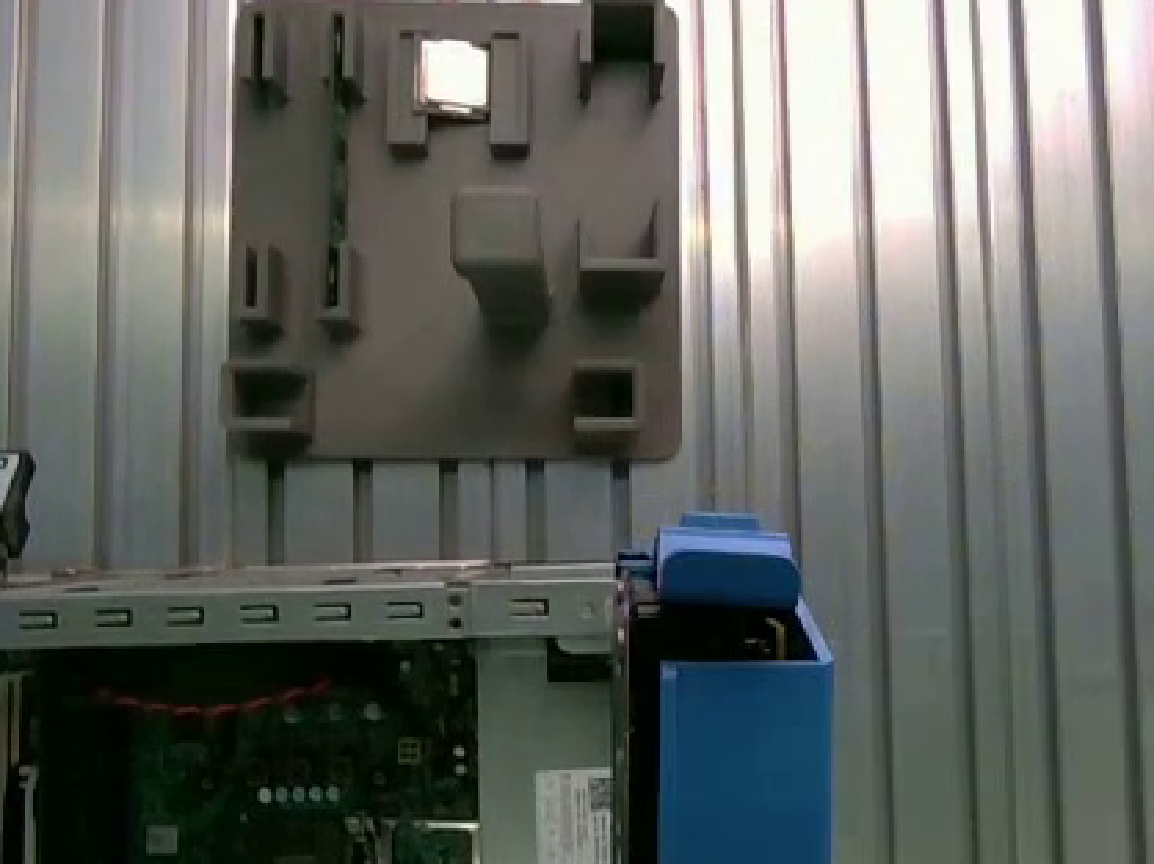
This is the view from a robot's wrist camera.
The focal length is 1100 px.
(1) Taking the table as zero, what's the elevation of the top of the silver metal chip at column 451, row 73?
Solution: Approximately 1.8 centimeters.
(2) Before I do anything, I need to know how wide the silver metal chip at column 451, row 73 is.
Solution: Approximately 3.2 centimeters.
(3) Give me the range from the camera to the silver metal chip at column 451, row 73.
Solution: Approximately 50.4 centimeters.
